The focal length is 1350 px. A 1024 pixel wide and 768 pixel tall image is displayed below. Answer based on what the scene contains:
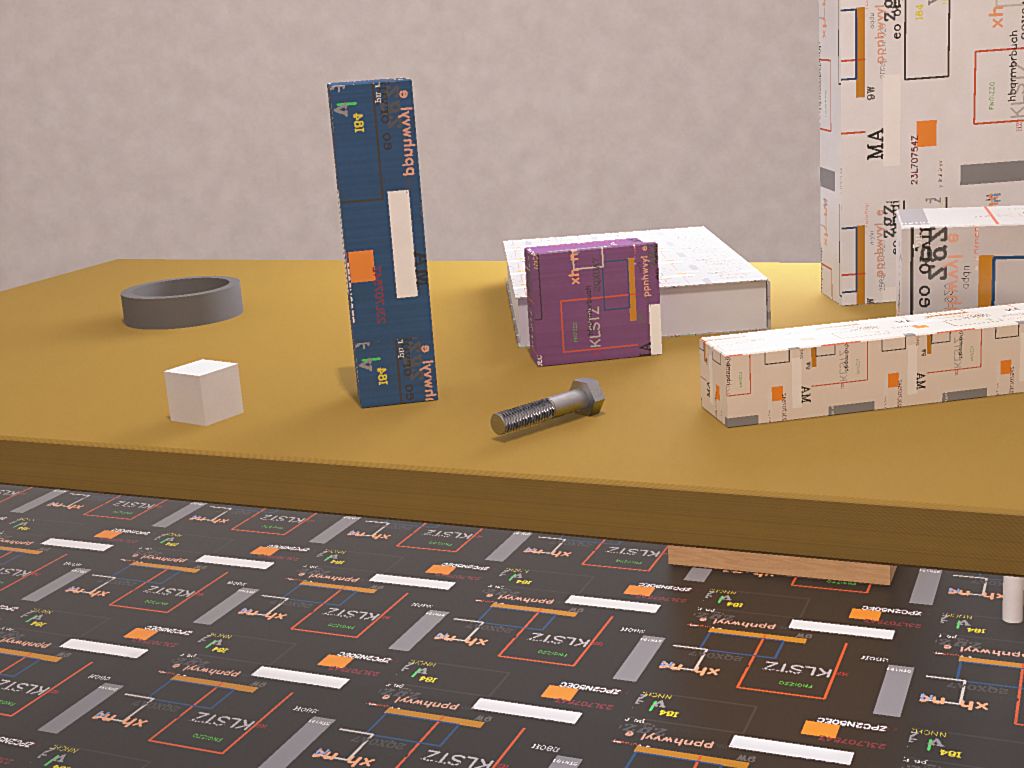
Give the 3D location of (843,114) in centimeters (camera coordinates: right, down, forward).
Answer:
(22.5, -18.3, 91.7)

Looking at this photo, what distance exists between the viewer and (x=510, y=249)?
107.7cm

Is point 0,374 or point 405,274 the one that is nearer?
point 405,274

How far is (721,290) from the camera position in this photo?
89.1cm

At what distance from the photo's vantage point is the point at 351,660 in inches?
77.92

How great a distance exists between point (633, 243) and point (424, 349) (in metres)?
0.155

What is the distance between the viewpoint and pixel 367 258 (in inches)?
29.67

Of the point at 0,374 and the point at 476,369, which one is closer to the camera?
the point at 476,369

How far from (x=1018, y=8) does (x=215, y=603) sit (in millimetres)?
1662

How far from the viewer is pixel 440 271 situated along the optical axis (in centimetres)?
120.0

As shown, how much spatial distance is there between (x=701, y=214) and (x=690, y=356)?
356.8 cm

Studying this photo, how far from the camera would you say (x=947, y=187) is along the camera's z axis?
0.935 metres

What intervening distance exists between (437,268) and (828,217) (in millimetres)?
385

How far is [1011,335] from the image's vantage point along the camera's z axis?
27.84 inches

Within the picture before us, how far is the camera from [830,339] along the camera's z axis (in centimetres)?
69.9

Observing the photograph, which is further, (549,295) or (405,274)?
(549,295)

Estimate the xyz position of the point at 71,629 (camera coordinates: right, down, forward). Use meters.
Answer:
(-0.700, 0.390, 2.153)
